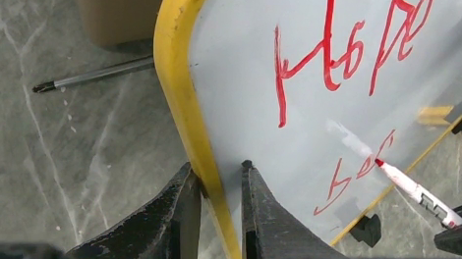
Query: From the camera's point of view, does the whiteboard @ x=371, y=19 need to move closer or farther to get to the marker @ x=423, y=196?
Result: farther
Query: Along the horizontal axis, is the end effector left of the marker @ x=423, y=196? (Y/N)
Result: Y
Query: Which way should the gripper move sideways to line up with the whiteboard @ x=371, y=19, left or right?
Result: right
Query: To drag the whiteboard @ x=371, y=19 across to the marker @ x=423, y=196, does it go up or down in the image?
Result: down
